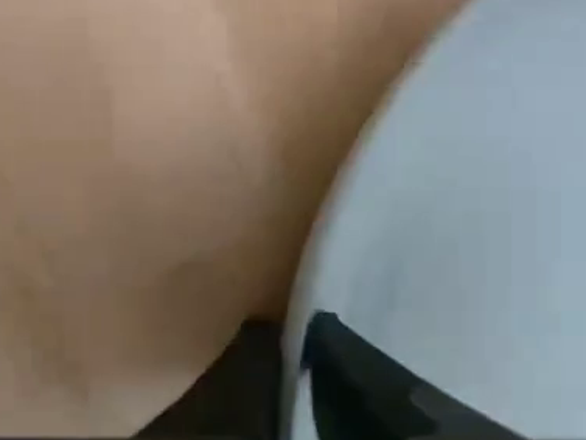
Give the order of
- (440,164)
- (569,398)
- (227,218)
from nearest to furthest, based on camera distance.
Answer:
1. (227,218)
2. (440,164)
3. (569,398)

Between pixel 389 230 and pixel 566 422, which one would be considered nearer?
pixel 389 230

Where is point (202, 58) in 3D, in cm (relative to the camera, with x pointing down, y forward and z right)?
(-2.6, 8.2, -1.5)

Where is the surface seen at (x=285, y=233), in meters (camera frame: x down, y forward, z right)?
(0.003, 0.097, -0.002)

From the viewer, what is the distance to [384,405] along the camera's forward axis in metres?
0.07

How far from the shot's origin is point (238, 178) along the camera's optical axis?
0.09 metres

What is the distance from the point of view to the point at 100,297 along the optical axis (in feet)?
0.27

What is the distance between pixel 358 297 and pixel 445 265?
0.02 meters

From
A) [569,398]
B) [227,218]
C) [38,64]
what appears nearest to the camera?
[38,64]

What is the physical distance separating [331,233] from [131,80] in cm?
4.6

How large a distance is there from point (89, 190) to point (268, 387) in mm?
41

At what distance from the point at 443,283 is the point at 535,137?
0.04 meters

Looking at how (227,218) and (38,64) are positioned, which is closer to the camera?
(38,64)

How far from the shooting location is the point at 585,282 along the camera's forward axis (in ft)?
0.45

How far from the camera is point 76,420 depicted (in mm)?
85

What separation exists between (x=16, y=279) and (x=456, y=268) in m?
0.09

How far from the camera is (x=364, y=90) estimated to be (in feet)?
0.32

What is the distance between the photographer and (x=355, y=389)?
74 millimetres

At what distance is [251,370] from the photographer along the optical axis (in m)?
0.07

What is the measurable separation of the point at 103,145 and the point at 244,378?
4.2 centimetres

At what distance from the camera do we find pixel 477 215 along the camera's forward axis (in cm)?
11.9

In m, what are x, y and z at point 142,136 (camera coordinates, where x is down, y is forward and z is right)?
(-0.013, 0.080, -0.024)

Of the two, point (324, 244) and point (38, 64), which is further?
point (324, 244)
